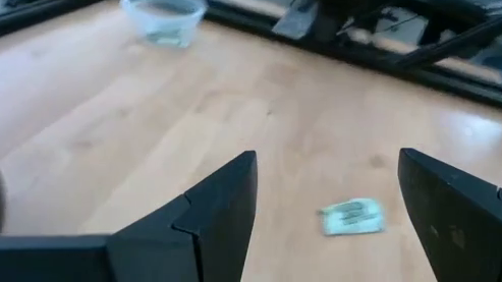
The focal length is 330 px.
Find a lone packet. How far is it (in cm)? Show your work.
Position in the image: (352, 217)
Opposite edges: (350, 200), (353, 233)
Size in pixels = √((353 − 350)² + (233 − 200)²) = 33 px
True size ≈ 3.0 cm
Distance from the camera = focal length × true size / size in pixels = 330 × 3.0 / 33 = 30.0 cm
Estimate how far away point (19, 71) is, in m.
0.347
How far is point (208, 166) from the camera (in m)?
0.298
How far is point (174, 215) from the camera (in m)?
0.065
